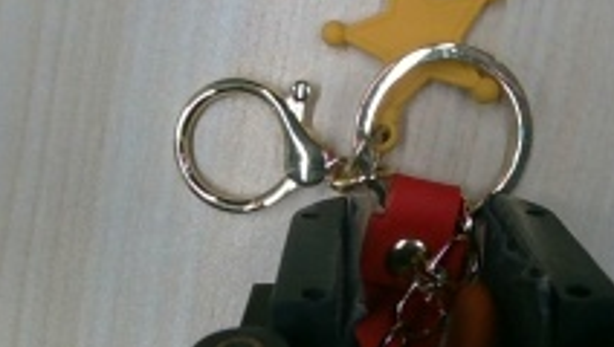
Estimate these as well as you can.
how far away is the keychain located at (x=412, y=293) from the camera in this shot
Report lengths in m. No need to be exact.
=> 0.09 m.
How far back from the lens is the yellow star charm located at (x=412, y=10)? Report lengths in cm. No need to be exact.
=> 10 cm.
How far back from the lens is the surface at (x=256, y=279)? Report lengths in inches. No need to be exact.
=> 5 in.
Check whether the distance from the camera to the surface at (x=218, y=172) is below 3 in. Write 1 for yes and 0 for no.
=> 0
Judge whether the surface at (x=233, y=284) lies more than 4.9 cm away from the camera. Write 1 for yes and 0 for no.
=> 1
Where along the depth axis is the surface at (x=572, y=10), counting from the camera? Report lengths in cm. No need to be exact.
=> 10 cm.
